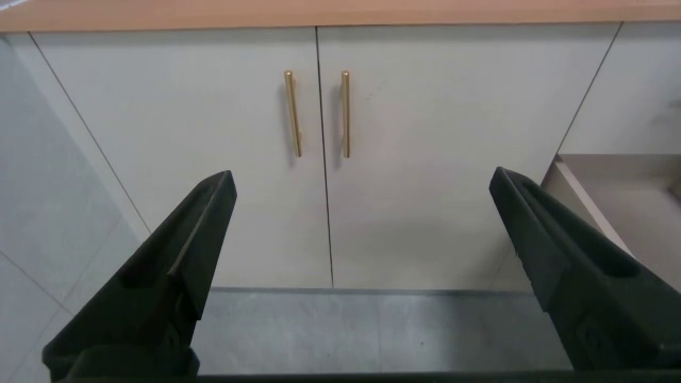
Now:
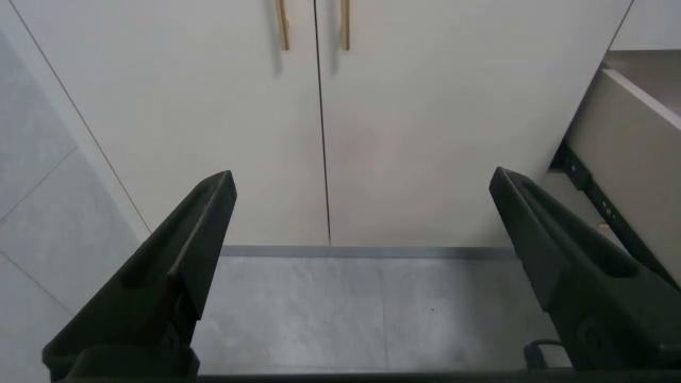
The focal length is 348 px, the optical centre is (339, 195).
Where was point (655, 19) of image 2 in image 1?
[592, 134]
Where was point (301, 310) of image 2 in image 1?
[308, 343]
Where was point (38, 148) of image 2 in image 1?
[95, 225]
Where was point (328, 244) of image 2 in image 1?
[331, 285]
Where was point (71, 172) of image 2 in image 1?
[117, 238]
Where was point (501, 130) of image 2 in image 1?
[476, 206]
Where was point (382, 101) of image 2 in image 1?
[376, 186]
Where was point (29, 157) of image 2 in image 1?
[88, 234]
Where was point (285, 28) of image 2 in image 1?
[298, 142]
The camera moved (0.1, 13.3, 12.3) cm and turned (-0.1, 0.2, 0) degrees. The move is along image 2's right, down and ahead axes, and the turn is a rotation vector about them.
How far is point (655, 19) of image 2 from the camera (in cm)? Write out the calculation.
Match in image 1: (592, 134)
Lens distortion: small
With the camera's turn undone = (592, 134) rotated by (0.1, -0.2, 0) degrees = (590, 134)
Disparity in y = 134 - 19 = 115 px
Pixels from centre = 134 - 195 = -61 px
Depth = (focal length * move down - pixels from centre * move ahead) / disparity = (348 * 13.3 - (-61) * 12.3) / 115 = (4628.4 - (-750.3)) / 115 = 5378.7 / 115 = 46.8 cm
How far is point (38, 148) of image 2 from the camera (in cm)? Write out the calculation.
Match in image 1: (95, 225)
Lens distortion: small
With the camera's turn undone = (95, 225) rotated by (0.1, -0.2, 0) degrees = (93, 224)
Disparity in y = 224 - 148 = 76 px
Pixels from centre = 224 - 195 = 29 px
Depth = (focal length * move down - pixels from centre * move ahead) / disparity = (348 * 13.3 - 29 * 12.3) / 76 = (4628.4 - 356.7) / 76 = 4271.7 / 76 = 56.2 cm
